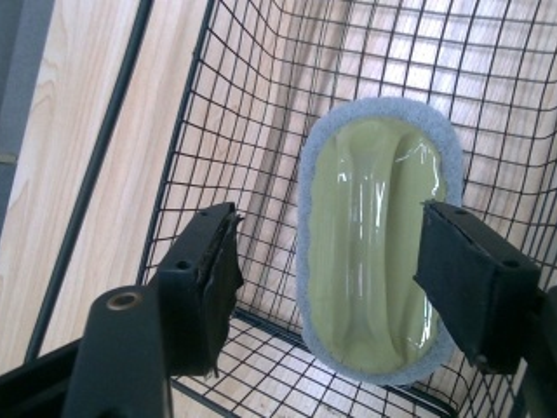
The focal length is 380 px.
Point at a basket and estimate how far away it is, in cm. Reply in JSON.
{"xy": [528, 67], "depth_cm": 17.6}
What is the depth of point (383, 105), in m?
0.18
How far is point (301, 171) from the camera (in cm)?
18.9
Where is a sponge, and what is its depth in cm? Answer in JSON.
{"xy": [382, 152], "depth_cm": 16.1}
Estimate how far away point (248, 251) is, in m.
0.23
